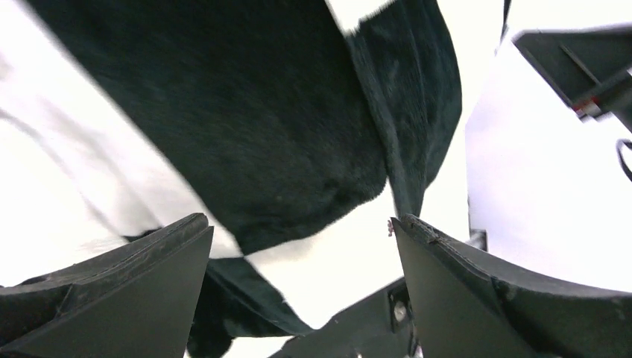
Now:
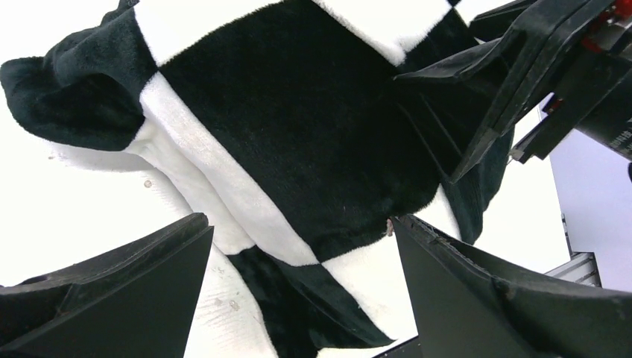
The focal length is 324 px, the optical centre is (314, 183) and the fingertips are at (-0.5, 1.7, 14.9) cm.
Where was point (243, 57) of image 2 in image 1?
out of view
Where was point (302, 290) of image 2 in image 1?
[220, 280]
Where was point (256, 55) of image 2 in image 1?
out of view
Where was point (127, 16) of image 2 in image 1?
out of view
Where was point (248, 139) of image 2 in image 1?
[155, 99]
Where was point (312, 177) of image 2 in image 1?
[241, 159]
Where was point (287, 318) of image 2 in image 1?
[199, 308]
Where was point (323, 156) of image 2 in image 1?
[257, 134]
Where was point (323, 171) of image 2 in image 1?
[256, 153]
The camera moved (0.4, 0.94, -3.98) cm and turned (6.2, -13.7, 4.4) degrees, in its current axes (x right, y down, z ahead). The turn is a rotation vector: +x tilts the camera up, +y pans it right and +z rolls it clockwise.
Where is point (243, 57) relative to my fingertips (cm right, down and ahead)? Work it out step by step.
Same point in image 1: out of view, so can't triangulate
Estimated depth ≈ 17.5 cm
Right of the camera = (x - centre x) × depth / focal length = (243 - 314) × 17.5 / 324 = -3.8 cm
Down from the camera = (y - centre y) × depth / focal length = (57 - 183) × 17.5 / 324 = -6.8 cm
Offset = (right, down, depth) - fingertips = (-3.8, -6.8, 17.5) - (-0.5, 1.7, 14.9) = (-3.3, -8.5, 2.6) cm
Is that point where the fingertips would close? no
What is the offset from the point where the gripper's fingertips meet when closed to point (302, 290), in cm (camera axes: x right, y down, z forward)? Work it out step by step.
Same point in image 1: (220, 280)
Lens distortion: small
Without the rotation = (220, 280) rotated by (-6.2, 13.7, -4.4) degrees = (307, 319)
Shift in y = 319 - 290 = 29 px
Pixels from centre = 319 - 183 = 136 px
Depth = (focal length × move down - pixels from centre × move ahead) / shift = (324 × 0.94 - 136 × (-3.98)) / 29 = (304.56 - (-541.28)) / 29 = 845.84 / 29 = 29.2 cm
Right of the camera = (x - centre x) × depth / focal length = (302 - 314) × 29.2 / 324 = -1.1 cm
Down from the camera = (y - centre y) × depth / focal length = (290 - 183) × 29.2 / 324 = 9.6 cm
Offset = (right, down, depth) - fingertips = (-1.1, 9.6, 29.2) - (-0.5, 1.7, 14.9) = (-0.6, 7.9, 14.3) cm
Is that point where the fingertips would close? no
